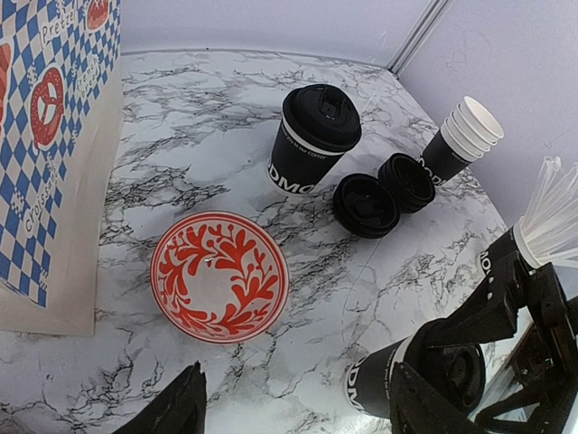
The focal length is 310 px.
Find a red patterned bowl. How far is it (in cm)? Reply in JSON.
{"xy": [219, 273], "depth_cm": 28.3}
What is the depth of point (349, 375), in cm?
28.5
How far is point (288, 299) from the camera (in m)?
0.310
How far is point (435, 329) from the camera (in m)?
0.192
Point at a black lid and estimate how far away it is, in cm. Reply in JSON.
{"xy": [320, 112], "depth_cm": 28.9}
